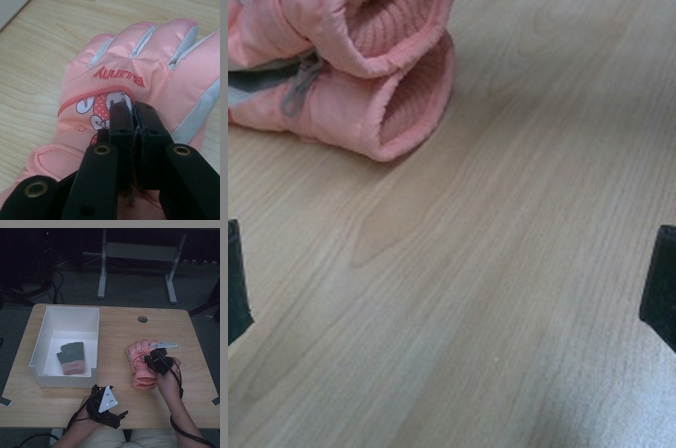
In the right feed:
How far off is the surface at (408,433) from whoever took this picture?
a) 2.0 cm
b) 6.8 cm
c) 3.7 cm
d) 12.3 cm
d
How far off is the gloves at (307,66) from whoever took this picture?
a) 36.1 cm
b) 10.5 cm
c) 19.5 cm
c
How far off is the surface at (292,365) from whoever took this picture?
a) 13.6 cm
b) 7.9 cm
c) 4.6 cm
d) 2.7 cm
a
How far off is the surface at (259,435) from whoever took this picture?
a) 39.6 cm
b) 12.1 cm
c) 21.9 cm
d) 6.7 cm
b
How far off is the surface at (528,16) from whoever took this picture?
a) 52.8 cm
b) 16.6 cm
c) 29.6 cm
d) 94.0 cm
c
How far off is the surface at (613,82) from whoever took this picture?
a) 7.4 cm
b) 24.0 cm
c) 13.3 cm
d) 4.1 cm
b
